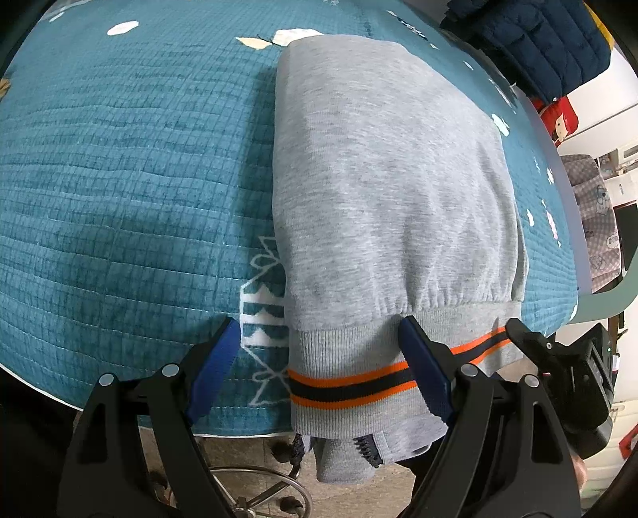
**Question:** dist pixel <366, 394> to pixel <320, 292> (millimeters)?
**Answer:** 54mm

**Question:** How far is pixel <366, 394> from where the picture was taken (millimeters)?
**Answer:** 100mm

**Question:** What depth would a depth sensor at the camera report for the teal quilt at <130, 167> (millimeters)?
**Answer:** 103mm

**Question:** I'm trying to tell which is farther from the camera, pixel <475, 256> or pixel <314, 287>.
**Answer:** Pixel <475, 256>

